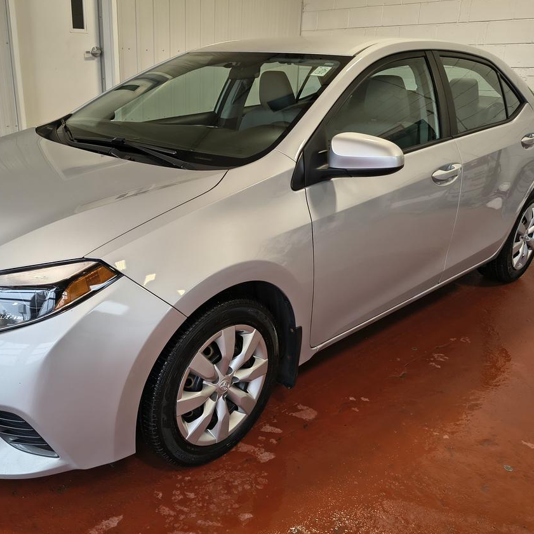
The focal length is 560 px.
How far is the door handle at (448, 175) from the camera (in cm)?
257.7
